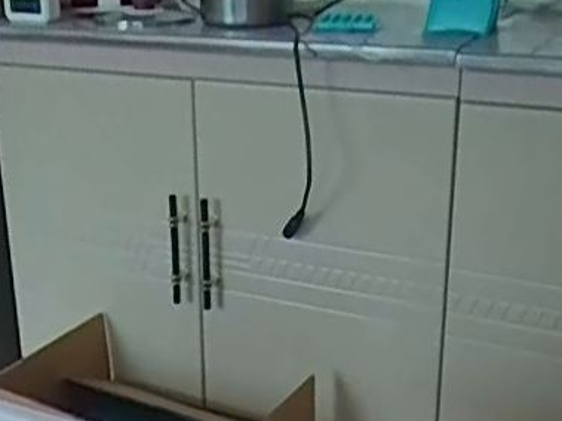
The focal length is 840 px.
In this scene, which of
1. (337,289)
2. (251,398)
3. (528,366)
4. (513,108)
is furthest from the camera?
(251,398)

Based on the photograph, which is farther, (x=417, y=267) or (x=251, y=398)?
(x=251, y=398)

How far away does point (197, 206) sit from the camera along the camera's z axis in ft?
4.019

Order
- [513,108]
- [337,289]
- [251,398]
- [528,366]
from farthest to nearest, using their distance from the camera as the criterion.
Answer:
1. [251,398]
2. [337,289]
3. [528,366]
4. [513,108]

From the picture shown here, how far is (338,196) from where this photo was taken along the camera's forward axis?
1.203 metres

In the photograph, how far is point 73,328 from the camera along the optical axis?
1.384 m

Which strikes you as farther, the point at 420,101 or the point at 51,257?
the point at 51,257

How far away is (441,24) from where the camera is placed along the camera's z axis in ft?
3.770

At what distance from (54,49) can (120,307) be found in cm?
42.1

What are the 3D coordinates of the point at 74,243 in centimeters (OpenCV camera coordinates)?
(-33.3, 5.4, 134.2)

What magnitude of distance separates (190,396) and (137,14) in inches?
24.19

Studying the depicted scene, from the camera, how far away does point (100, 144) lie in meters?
1.264

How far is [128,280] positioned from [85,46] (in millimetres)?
369

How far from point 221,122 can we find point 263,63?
134mm

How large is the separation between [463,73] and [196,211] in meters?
0.444

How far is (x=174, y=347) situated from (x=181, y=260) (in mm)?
161

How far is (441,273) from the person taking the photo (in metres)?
1.089

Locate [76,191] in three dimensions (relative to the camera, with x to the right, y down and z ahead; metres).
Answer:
(-0.322, -0.029, 1.304)

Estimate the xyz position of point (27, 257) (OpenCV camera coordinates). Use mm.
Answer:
(-425, 78, 1388)

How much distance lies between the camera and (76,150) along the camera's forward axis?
50.35 inches

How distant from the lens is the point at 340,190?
1202 mm

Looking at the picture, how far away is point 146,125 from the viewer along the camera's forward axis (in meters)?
1.219

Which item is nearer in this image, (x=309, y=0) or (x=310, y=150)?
(x=310, y=150)
